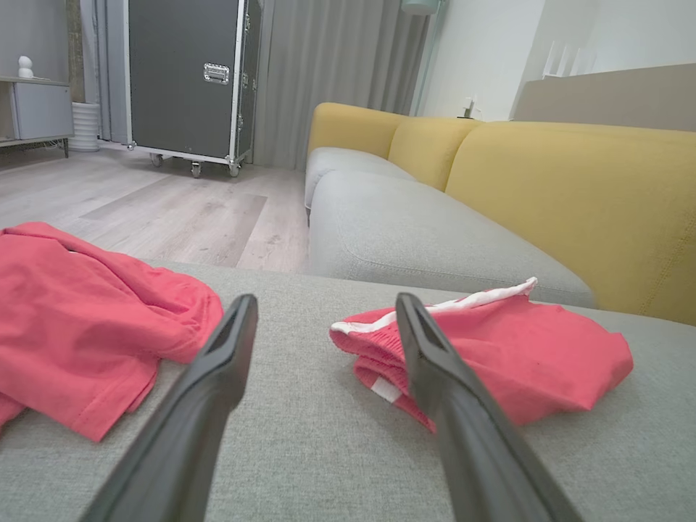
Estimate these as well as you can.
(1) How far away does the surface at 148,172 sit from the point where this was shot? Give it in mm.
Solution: 2360 millimetres
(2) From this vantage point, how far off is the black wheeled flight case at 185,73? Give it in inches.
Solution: 88 inches
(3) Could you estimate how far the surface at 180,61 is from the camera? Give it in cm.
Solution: 219 centimetres
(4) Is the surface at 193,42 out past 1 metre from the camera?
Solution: yes
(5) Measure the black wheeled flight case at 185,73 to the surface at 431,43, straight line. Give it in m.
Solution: 2.16 metres
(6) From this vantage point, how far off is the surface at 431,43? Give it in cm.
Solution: 322 centimetres
